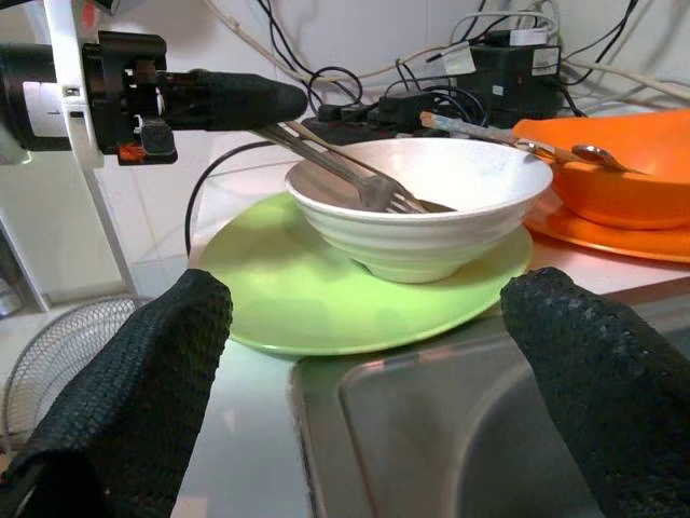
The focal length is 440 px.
### need distance the fork seen at [356, 181] to point [202, 89]
Roughly is fine.
11 centimetres

### What depth does the camera see point [617, 44] at? Roughly is fine.
57 centimetres

### distance camera the fork seen at [356, 181]
Roughly is fine.
29 centimetres

